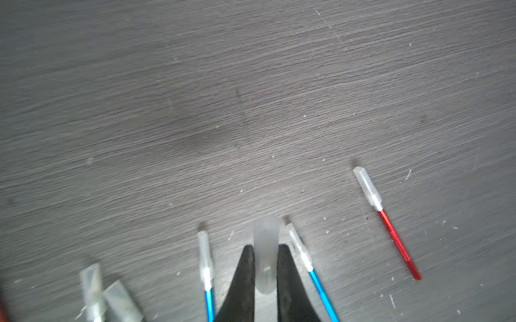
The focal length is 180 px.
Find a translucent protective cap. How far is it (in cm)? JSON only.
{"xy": [373, 197], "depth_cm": 18.7}
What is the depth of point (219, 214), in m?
0.174
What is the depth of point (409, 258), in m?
0.200
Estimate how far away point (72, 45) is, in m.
0.153
